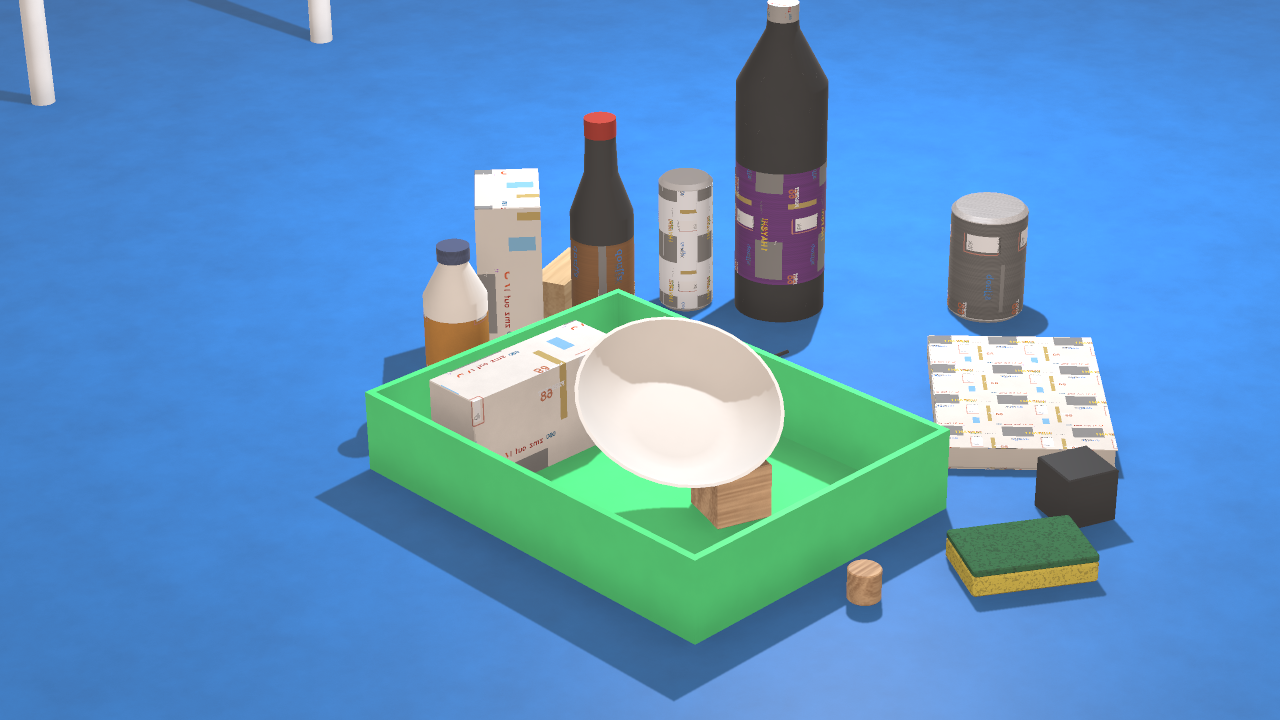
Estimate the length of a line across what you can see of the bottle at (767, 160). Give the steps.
Physical size ≈ 8.7 cm
Edge pixels: (735, 160), (826, 161)
Apparent size = sqrt((826 - 735)^2 + (161 - 160)^2) = 91 px
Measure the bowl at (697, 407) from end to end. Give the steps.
Physical size ≈ 17.5 cm
Edge pixels: (579, 368), (779, 435)
Apparent size = sqrt((779 - 579)^2 + (435 - 368)^2) = 211 px
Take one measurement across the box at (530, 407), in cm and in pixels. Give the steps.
Physical size ≈ 10.9 cm
Edge pixels: (506, 348), (554, 463)
Apparent size = sqrt((554 - 506)^2 + (463 - 348)^2) = 125 px
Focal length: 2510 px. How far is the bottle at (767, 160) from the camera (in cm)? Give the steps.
Depth = focal length * physical size / apparent size = 2510 * 8.7 / 91 = 240.0 cm
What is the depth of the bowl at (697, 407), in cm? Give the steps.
Depth = focal length * physical size / apparent size = 2510 * 17.5 / 211 = 208.2 cm
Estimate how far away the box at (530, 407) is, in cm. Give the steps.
Depth = focal length * physical size / apparent size = 2510 * 10.9 / 125 = 218.9 cm
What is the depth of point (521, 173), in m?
2.355
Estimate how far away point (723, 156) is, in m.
2.841
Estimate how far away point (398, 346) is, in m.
2.407
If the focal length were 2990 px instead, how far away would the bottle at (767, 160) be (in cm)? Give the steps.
Depth = focal length * physical size / apparent size = 2990 * 8.7 / 91 = 285.9 cm
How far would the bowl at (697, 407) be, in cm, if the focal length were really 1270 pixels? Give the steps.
Depth = focal length * physical size / apparent size = 1270 * 17.5 / 211 = 105.3 cm
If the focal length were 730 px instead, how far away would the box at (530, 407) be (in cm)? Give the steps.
Depth = focal length * physical size / apparent size = 730 * 10.9 / 125 = 63.7 cm
